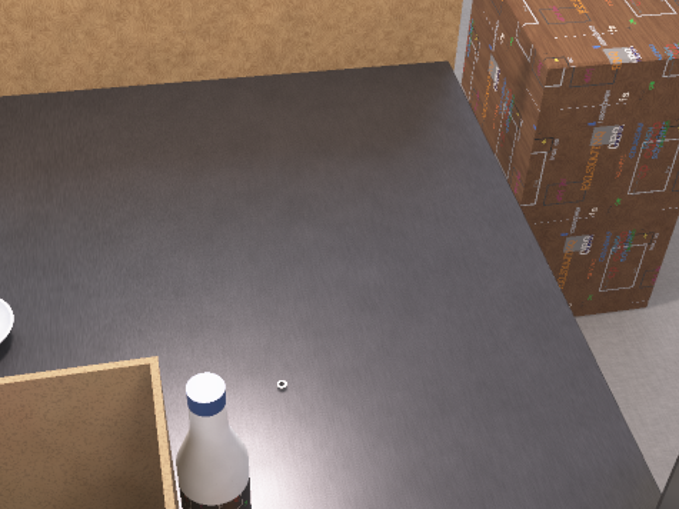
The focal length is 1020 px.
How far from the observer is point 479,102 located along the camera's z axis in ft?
6.407

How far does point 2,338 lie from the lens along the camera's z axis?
1.092 metres

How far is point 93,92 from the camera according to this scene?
4.813 feet

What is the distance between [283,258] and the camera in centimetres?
122.9

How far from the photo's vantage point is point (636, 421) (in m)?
1.848

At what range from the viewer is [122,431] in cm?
86.2

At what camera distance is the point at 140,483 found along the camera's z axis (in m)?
0.918

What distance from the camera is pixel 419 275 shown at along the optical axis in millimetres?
1214

